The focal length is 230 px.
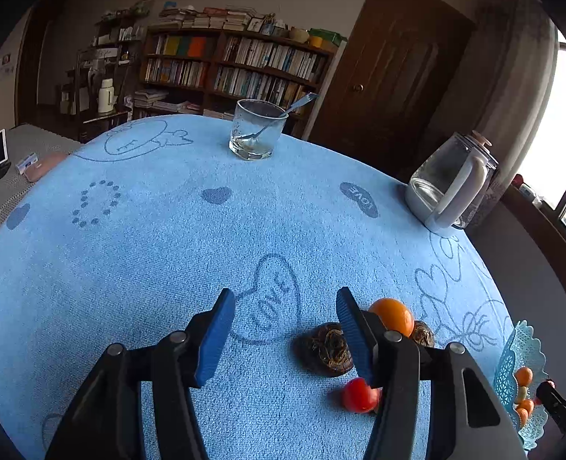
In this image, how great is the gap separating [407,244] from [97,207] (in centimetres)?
36.8

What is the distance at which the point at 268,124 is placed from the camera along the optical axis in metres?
0.281

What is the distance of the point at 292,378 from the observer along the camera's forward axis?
5.03 inches

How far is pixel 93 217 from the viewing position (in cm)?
15.0

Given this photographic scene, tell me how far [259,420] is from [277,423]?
11mm

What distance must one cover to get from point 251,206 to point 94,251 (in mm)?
158

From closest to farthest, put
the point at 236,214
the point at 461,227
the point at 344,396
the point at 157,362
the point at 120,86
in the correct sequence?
the point at 157,362, the point at 344,396, the point at 236,214, the point at 461,227, the point at 120,86

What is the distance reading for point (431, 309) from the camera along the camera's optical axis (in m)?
0.208

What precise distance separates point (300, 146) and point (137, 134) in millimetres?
280

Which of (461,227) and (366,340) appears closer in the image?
(366,340)

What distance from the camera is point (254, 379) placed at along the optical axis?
4.73 inches

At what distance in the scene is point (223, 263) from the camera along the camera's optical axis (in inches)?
6.88

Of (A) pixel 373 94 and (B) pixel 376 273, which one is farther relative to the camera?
(A) pixel 373 94

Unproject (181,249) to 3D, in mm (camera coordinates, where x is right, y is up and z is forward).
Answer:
(-81, -16, 168)

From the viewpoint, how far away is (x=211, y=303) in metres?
0.148

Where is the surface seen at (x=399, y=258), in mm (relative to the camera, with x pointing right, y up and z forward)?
(143, -35, 251)

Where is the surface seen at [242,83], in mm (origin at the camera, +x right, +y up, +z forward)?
(-296, 1076, 1403)

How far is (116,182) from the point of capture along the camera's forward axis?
0.616ft

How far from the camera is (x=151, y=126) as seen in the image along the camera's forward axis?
0.964ft

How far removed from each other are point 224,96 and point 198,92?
26.8 centimetres

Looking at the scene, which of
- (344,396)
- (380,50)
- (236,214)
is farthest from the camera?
(380,50)

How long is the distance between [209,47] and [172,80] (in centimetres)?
44.7
